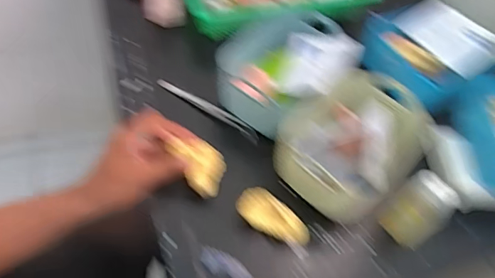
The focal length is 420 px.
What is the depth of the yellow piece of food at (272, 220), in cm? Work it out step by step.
Opposite edges: (242, 193), (306, 244)
Real size across the line of sight: about 9.3 cm
Apparent size = sqrt((306 - 242)^2 + (244 - 193)^2) = 82 px
Depth = focal length * real size / apparent size = 420 * 9.3 / 82 = 47.6 cm
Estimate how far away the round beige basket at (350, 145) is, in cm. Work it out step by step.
Opposite edges: (298, 195), (406, 87)
Real size across the line of sight: about 18.6 cm
Apparent size = sqrt((406 - 298)^2 + (195 - 87)^2) = 153 px
Depth = focal length * real size / apparent size = 420 * 18.6 / 153 = 51.1 cm
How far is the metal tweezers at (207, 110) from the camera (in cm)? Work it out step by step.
Opposite edges: (159, 79), (258, 139)
Real size across the line of sight: about 16.2 cm
Apparent size = sqrt((258 - 159)^2 + (139 - 79)^2) = 116 px
Depth = focal length * real size / apparent size = 420 * 16.2 / 116 = 58.7 cm
